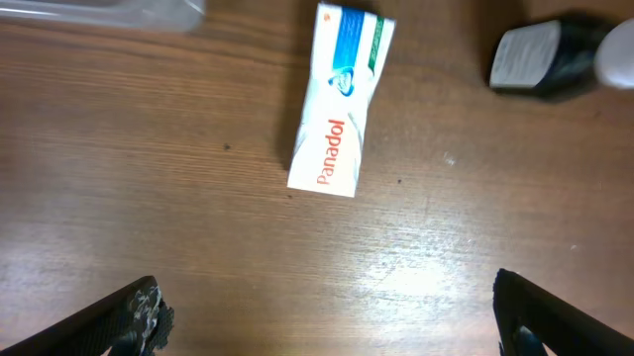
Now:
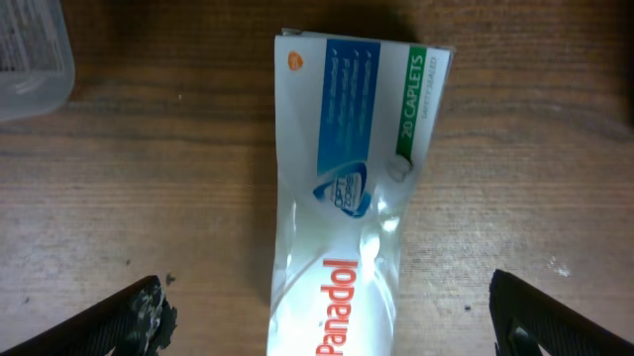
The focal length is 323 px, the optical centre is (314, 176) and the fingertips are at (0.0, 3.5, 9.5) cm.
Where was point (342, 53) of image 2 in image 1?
[348, 15]
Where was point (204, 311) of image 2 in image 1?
[244, 171]
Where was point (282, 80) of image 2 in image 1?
[320, 25]
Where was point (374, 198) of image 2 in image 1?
[355, 87]
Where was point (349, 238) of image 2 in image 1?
[341, 108]
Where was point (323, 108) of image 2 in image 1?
[337, 39]
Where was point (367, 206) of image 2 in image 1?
[351, 91]
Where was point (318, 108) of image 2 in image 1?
[335, 39]
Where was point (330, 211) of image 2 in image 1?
[334, 91]
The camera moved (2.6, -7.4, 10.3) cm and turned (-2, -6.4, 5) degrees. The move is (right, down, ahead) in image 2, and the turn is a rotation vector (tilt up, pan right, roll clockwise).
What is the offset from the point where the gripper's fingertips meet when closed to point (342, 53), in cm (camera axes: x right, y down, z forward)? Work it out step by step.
Match in image 1: (348, 15)
Lens distortion: small
Corrected for the turn = (348, 15) rotated by (2, 6.4, -5) degrees = (371, -6)
Disparity in y = -6 − 53 = -59 px
Pixels from centre = -6 − 176 = -182 px
Depth = (focal length × move down − pixels from centre × move ahead) ÷ disparity = (323 × (-7.4) − (-182) × 10.3) ÷ (-59) = (-2390.2 − (-1874.6)) ÷ (-59) = -515.6 ÷ (-59) = 8.7 cm
Right of the camera = (x − centre x) × depth ÷ focal length = (342 − 314) × 8.7 ÷ 323 = 0.8 cm
Down from the camera = (y − centre y) × depth ÷ focal length = (53 − 176) × 8.7 ÷ 323 = -3.3 cm
Offset = (right, down, depth) − fingertips = (0.8, -3.3, 8.7) − (0.0, 3.5, 9.5) = (0.8, -6.8, -0.8) cm
Would the fingertips close on that exact spot? no
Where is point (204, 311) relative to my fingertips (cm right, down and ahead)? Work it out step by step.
Match in image 1: (244, 171)
Lens distortion: small
Corrected for the turn = (244, 171) rotated by (2, 6.4, -5) degrees = (280, 164)
Disparity in y = 164 − 311 = -147 px
Pixels from centre = 164 − 176 = -12 px
Depth = (focal length × move down − pixels from centre × move ahead) ÷ disparity = (323 × (-7.4) − (-12) × 10.3) ÷ (-147) = (-2390.2 − (-123.6)) ÷ (-147) = -2266.6 ÷ (-147) = 15.4 cm
Right of the camera = (x − centre x) × depth ÷ focal length = (204 − 314) × 15.4 ÷ 323 = -5.2 cm
Down from the camera = (y − centre y) × depth ÷ focal length = (311 − 176) × 15.4 ÷ 323 = 6.4 cm
Offset = (right, down, depth) − fingertips = (-5.2, 6.4, 15.4) − (0.0, 3.5, 9.5) = (-5.2, 2.9, 5.9) cm
Would the fingertips close on that exact spot? no
